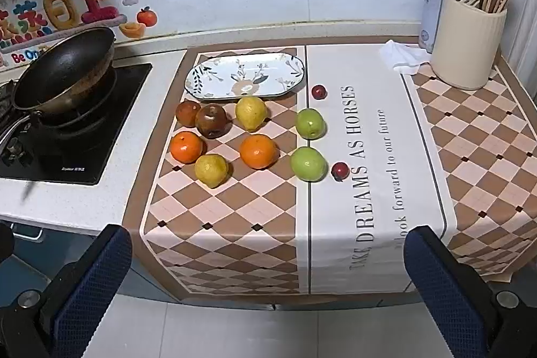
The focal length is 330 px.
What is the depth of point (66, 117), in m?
0.66
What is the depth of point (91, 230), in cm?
54.5
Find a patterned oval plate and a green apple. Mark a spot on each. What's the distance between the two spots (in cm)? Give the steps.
Patterned oval plate: at (270, 75), depth ≈ 75.6 cm
Green apple: at (309, 165), depth ≈ 54.1 cm
Gap in the image plane ≈ 19.5 cm
Depth gap = 75.6 - 54.1 = 21.5 cm
Total distance = √(gap in the image plane² + depth gap²) = √(19.5² + 21.5²) = 29.0 cm
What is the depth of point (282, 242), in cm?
50.3
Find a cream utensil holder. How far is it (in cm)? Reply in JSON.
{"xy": [470, 34], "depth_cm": 57.0}
